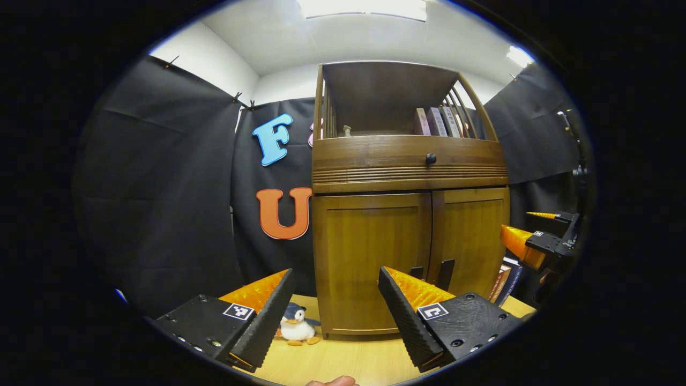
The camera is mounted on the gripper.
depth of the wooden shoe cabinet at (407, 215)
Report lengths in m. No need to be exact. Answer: 0.33 metres
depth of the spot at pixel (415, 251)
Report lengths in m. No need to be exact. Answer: 0.33 metres
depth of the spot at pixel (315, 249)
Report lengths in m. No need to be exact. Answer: 0.34 metres
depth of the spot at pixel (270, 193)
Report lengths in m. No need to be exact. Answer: 0.79 metres
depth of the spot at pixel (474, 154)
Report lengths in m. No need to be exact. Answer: 0.33 metres
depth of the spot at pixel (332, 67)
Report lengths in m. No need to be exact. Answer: 0.49 metres
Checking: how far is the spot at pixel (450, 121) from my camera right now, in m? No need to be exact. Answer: 0.57 metres
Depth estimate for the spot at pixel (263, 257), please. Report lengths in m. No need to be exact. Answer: 0.76 metres
